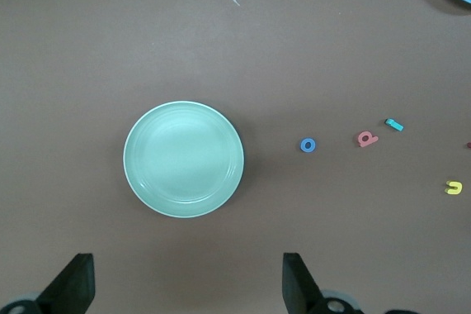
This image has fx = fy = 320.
From the fingertips, the distance to the green plate at (184,151) comes to 38.3 centimetres.
